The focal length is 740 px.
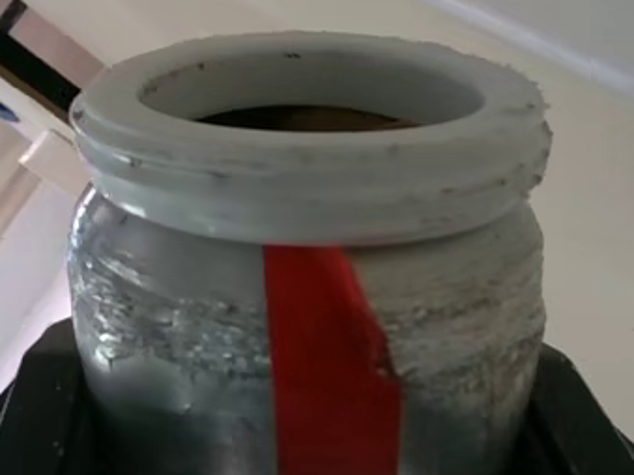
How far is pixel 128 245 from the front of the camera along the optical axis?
61mm

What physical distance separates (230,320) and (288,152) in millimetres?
14

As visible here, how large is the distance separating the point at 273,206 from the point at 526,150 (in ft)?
0.072

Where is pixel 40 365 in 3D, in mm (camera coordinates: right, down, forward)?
(-28, 13, 71)

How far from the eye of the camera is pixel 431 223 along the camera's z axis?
59 mm

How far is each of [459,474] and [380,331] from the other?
0.056 ft

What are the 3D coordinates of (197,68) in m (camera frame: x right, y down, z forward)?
(-0.012, -0.017, 0.072)

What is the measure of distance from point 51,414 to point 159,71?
34mm

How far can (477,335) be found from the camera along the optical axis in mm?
61

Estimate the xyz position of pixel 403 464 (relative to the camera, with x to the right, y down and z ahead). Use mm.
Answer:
(7, 19, 62)

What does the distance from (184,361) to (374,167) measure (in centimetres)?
2.2

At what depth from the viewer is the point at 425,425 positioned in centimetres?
6.1

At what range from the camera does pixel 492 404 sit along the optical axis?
6.4 cm

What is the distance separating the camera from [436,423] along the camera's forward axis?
61 mm

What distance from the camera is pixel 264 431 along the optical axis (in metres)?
0.060

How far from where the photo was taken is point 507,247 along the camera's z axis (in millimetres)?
63

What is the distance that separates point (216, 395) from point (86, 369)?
16 mm

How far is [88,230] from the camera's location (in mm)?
64
